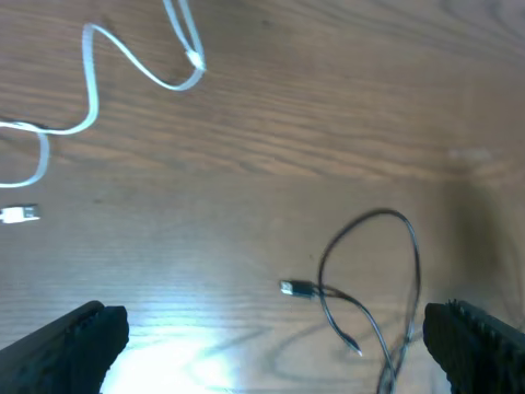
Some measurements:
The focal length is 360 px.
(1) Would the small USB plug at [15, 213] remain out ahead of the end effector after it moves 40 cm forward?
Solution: No
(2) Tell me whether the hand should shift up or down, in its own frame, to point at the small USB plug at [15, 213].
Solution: The gripper should go down.
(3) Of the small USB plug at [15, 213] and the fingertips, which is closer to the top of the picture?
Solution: The small USB plug at [15, 213] is nearer the top of the picture than the fingertips.
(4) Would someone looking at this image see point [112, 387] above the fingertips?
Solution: No.
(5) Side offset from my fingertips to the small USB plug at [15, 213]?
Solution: It's 24 cm left.
